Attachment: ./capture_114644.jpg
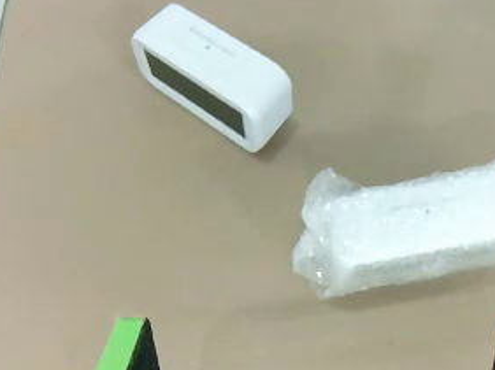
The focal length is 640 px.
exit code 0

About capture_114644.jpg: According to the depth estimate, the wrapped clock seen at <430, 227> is forty-two centimetres from the camera.
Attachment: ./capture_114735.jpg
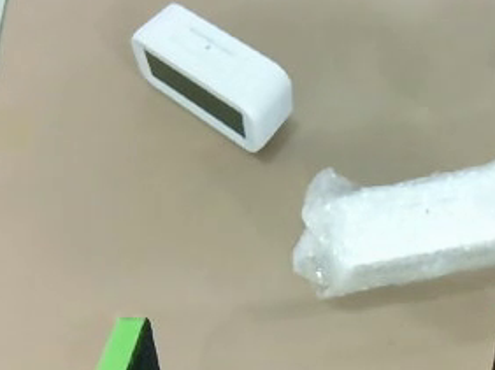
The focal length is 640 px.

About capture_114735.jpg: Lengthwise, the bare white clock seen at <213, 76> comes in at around fourteen centimetres.
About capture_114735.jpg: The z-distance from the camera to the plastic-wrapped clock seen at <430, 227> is forty-two centimetres.
